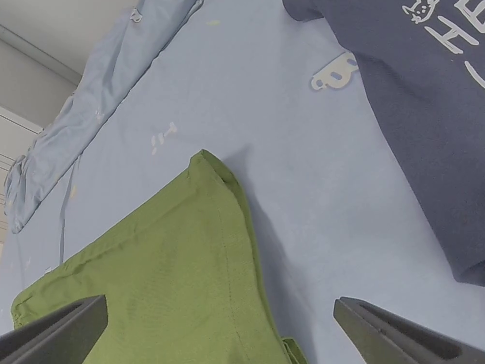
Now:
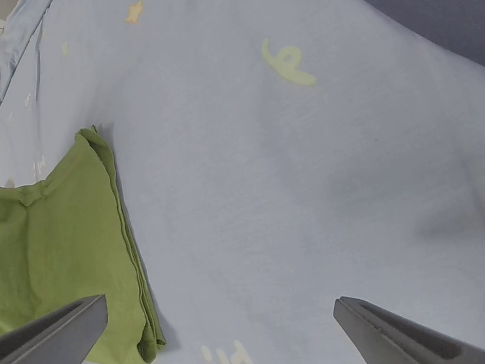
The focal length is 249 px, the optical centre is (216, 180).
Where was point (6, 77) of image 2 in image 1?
[29, 207]
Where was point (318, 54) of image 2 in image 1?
out of view
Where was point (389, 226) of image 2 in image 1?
out of view
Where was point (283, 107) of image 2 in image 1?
out of view
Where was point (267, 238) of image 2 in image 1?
out of view
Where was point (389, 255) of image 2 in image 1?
out of view
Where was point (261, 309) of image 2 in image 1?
out of view
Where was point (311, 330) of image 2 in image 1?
out of view
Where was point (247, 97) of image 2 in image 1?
out of view
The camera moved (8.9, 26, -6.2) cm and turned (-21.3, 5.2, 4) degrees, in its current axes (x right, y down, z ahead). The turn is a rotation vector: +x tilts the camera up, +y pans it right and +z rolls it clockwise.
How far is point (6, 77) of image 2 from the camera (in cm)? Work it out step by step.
In image 1: (29, 207)
Lens distortion: too large to triangulate
Depth ≈ 70.9 cm
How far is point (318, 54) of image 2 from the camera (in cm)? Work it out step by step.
In image 1: out of view, so can't triangulate
Depth ≈ 14.8 cm
